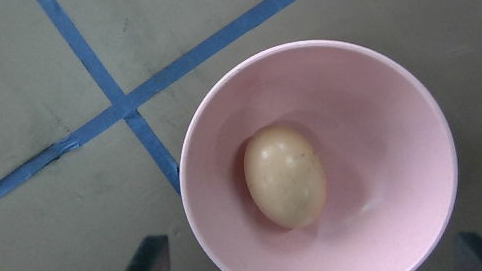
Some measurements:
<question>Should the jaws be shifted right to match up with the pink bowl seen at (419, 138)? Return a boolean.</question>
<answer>True</answer>
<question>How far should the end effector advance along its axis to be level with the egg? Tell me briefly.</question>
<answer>Around 8.6 cm to go.</answer>
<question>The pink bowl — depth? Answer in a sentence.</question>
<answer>The camera is 23.7 cm from the pink bowl.</answer>
